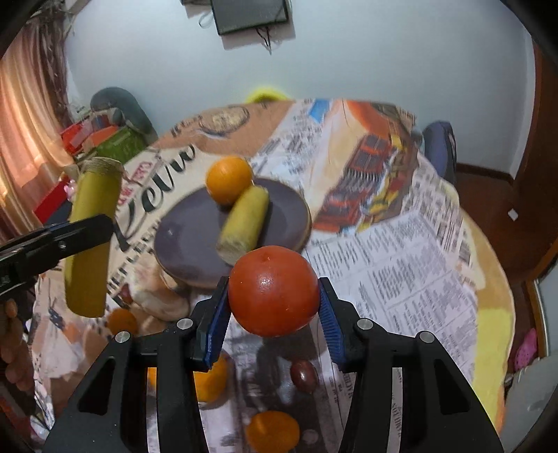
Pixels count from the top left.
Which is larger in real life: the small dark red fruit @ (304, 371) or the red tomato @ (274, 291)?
the red tomato

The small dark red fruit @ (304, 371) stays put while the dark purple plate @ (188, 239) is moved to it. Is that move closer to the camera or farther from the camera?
closer

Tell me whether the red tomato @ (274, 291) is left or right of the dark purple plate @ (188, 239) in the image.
right

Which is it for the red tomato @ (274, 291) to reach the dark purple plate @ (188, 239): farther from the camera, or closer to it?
farther

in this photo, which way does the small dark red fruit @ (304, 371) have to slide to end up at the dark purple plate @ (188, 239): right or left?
left

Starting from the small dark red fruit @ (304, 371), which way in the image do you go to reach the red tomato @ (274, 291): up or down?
up

